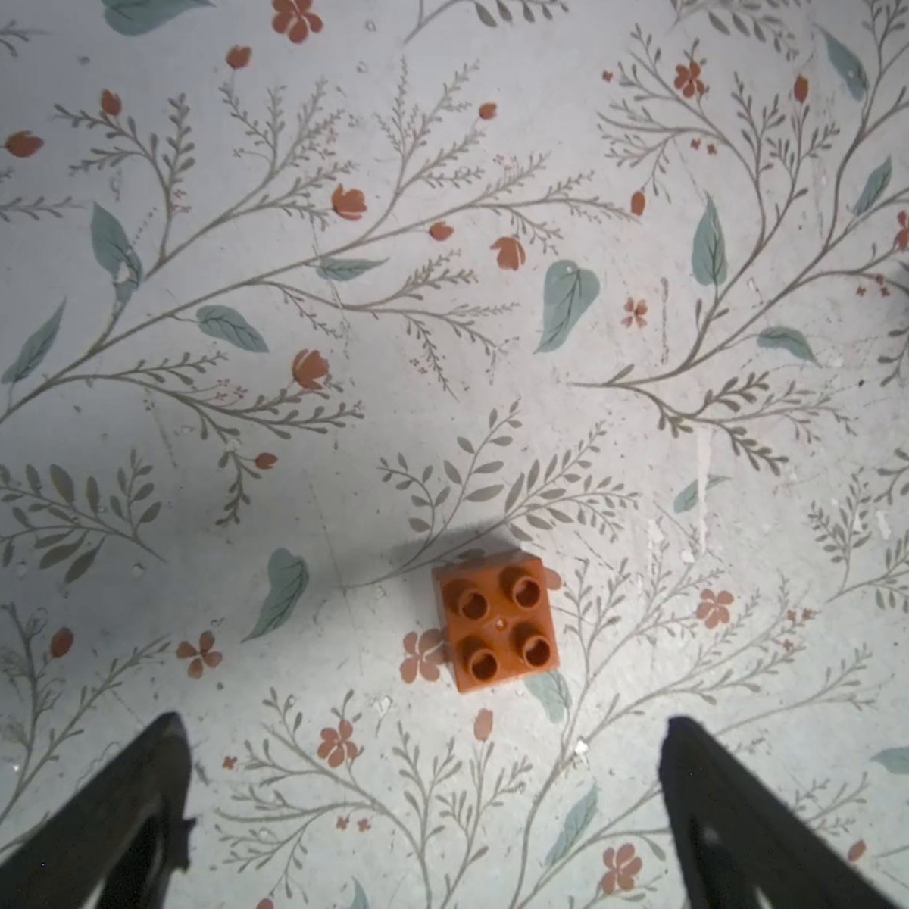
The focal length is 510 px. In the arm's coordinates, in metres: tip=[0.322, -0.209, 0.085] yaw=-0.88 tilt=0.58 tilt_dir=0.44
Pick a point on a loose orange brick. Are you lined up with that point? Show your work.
Loose orange brick: pixel (498, 622)
Where the gripper would land: (406, 644)
Error right in the picture ≈ 0.025 m
Error up in the picture ≈ 0.010 m
Picture right, in the arm's axes = (cos(yaw), sin(yaw)) = (cos(-0.88), sin(-0.88)) = (0.637, -0.771)
Picture up, in the arm's axes = (-sin(yaw), cos(yaw)) = (0.771, 0.637)
Move = error right * picture right + error up * picture up = 0.025 * (0.637, -0.771) + 0.010 * (0.771, 0.637) = (0.024, -0.013) m
New position = tip + move = (0.322, -0.209) + (0.024, -0.013) = (0.346, -0.222) m
Distance to move = sqrt(0.024^2 + (-0.013)^2) = 0.027 m
Lined up (within 0.02 m)? 0.027 >= 0.02, so no
